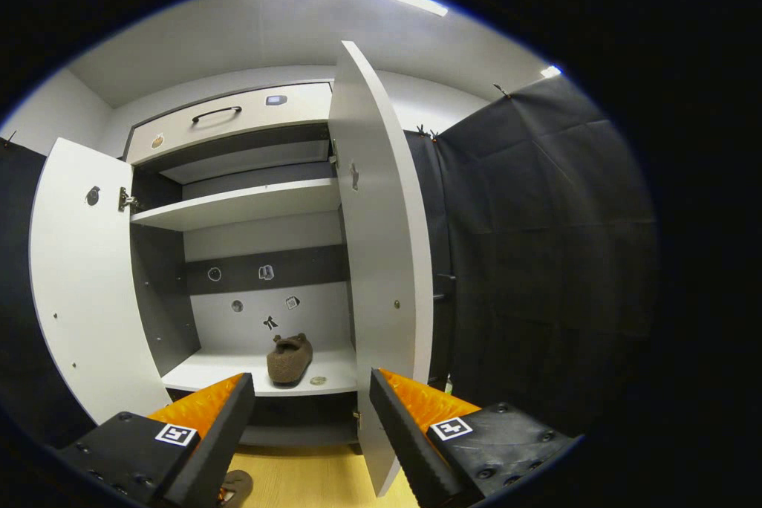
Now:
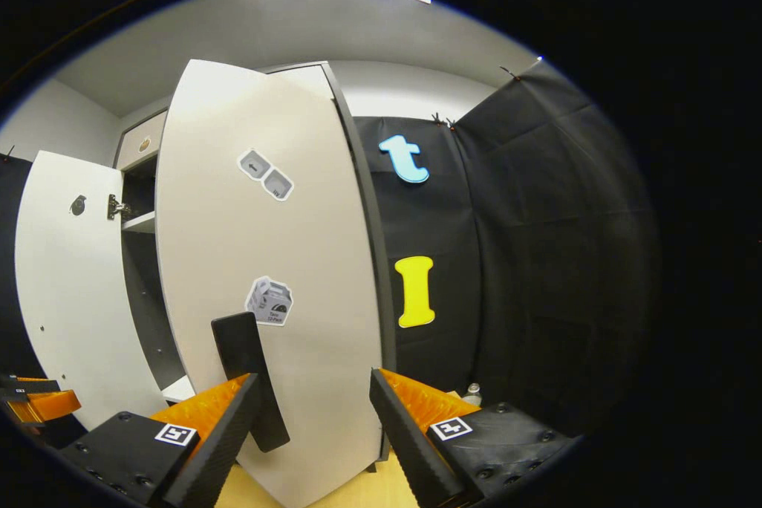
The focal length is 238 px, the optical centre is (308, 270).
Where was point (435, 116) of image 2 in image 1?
[420, 128]
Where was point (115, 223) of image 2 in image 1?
[125, 215]
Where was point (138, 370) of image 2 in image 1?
[141, 358]
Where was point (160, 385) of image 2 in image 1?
[161, 372]
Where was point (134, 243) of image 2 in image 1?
[140, 235]
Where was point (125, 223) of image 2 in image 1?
[133, 216]
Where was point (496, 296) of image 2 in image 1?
[465, 296]
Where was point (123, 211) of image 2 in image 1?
[132, 204]
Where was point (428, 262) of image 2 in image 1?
hidden
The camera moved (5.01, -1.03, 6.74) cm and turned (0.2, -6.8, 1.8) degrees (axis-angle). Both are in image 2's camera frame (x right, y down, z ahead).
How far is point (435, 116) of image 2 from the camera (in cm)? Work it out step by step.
In image 1: (420, 128)
Lens distortion: too large to triangulate
Depth by eye ≈ 91.1 cm
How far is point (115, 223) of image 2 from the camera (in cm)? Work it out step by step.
In image 1: (125, 215)
Lens distortion: too large to triangulate
Depth by eye ≈ 36.5 cm
